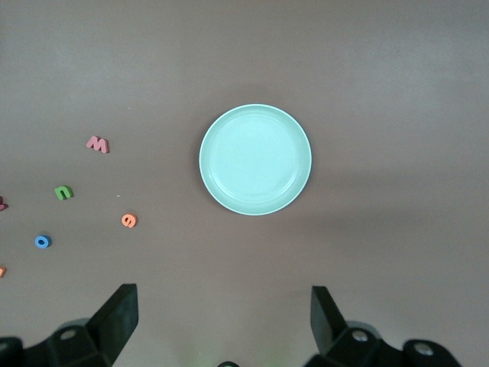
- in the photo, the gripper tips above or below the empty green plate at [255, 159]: below
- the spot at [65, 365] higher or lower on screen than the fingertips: lower
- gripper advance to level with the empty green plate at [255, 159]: 389 millimetres
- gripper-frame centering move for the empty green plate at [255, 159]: 31 millimetres to the right, 61 millimetres up
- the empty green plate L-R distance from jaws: 31 millimetres to the right
